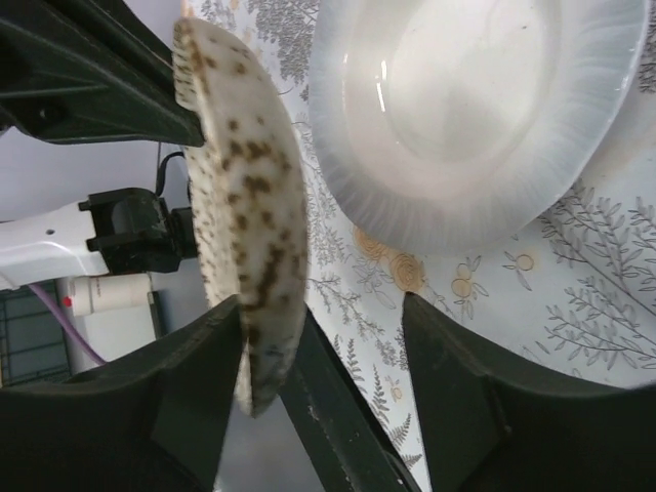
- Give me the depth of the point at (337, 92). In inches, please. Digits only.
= 9.7
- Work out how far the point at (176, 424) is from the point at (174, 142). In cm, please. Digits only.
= 10.7
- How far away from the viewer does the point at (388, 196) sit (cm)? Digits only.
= 22.0
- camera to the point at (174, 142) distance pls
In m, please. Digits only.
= 0.153
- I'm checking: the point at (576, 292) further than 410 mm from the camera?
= no
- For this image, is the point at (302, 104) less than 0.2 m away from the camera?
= no
